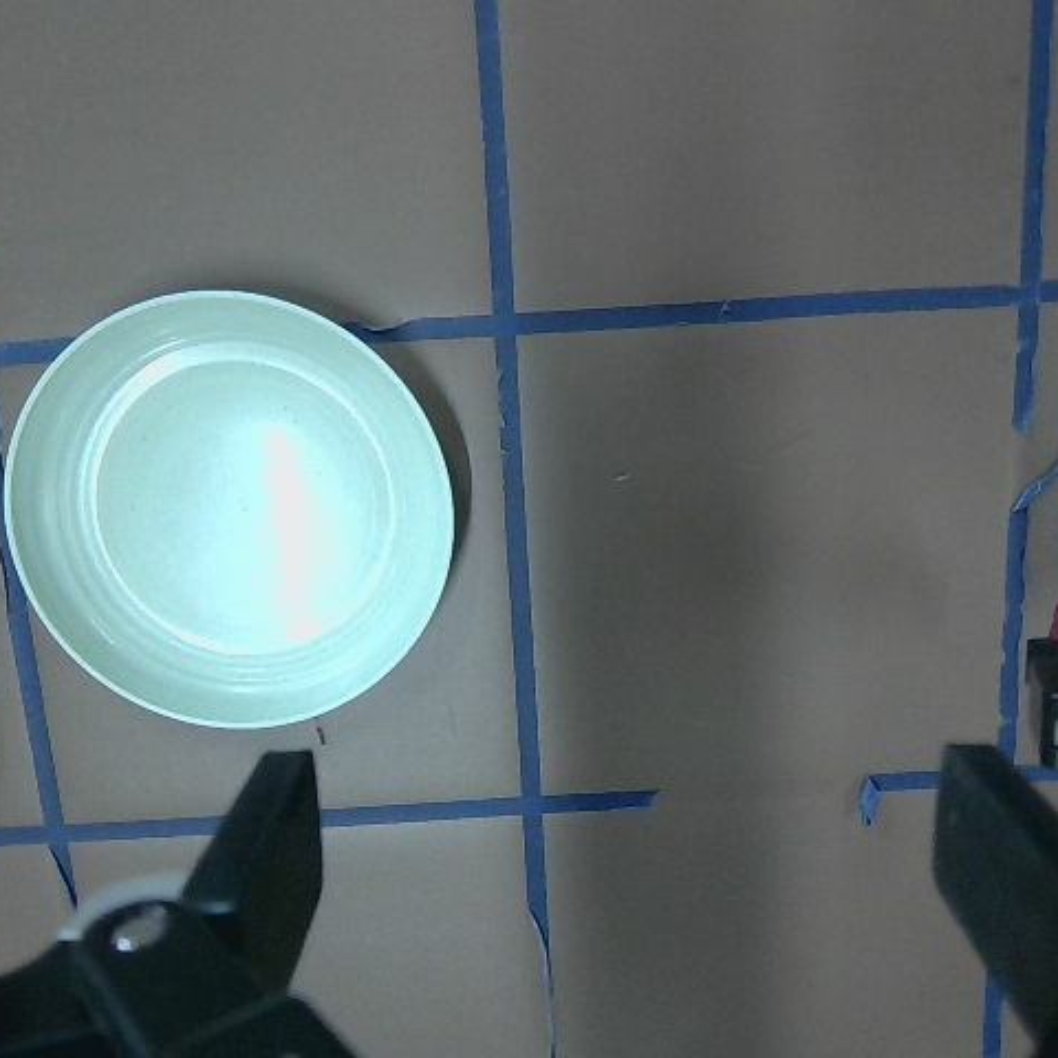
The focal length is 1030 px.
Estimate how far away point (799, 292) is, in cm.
46.5
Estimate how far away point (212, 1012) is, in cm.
8.4
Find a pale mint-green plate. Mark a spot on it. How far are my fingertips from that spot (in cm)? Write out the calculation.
Where the fingertips would meet: at (625, 775), depth ≈ 15.9 cm
Pale mint-green plate: at (232, 512), depth ≈ 47.6 cm
Forward = object depth - fingertip depth = 47.6 - 15.9 = 31.7 cm
Right of the fingertips ≈ -15.9 cm
Down from the fingertips ≈ -4.4 cm
Total distance = sqrt(forward^2 + right^2 + down^2) = sqrt(31.7^2 + (-15.9)^2 + (-4.4)^2) = 35.7 cm
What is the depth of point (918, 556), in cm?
49.3
